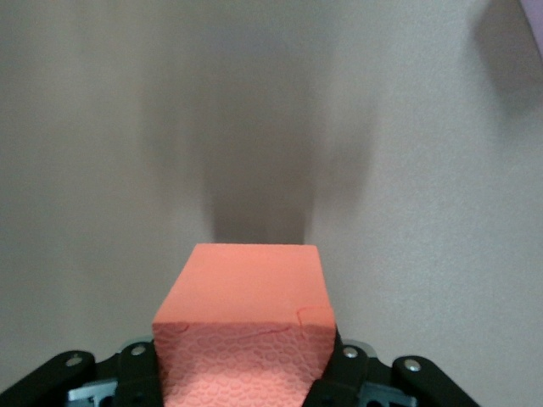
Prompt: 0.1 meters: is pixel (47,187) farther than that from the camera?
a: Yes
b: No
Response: a: Yes

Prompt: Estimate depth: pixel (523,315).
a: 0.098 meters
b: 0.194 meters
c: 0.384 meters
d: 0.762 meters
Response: b: 0.194 meters

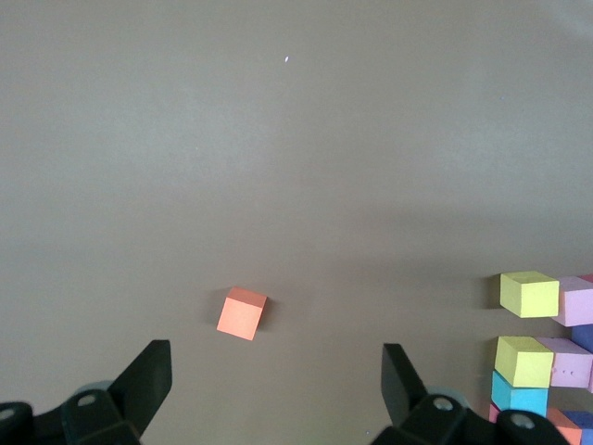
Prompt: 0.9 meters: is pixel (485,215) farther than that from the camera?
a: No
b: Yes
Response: a: No

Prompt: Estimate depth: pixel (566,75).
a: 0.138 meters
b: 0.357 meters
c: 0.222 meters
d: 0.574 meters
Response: d: 0.574 meters

